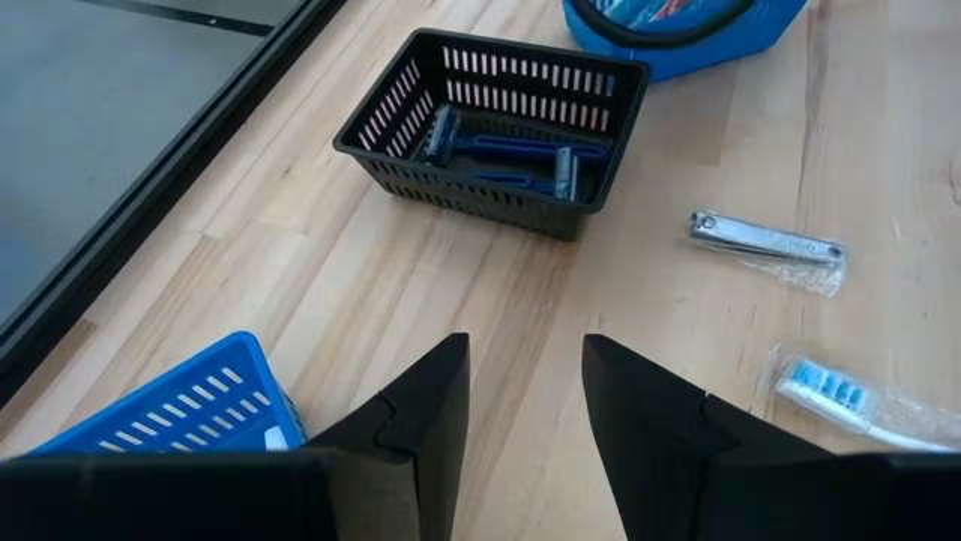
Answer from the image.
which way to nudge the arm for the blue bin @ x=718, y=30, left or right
right
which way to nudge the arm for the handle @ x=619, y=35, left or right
right
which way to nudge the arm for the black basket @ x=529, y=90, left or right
right
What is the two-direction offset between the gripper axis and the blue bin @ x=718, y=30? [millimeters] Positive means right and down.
(138, -97)
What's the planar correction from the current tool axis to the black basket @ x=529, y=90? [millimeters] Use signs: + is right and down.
(18, -60)
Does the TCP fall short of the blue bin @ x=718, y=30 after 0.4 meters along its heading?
no
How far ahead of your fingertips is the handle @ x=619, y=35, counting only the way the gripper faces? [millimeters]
233
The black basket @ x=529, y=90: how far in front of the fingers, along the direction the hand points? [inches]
10
